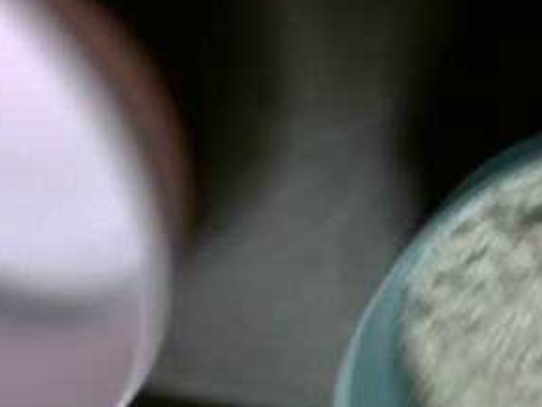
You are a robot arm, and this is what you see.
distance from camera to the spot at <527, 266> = 134 mm.
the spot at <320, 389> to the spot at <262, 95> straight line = 84 mm.
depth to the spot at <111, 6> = 148 mm.
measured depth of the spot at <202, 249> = 166 mm.
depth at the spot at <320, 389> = 173 mm.
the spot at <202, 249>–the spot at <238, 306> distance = 18 mm.
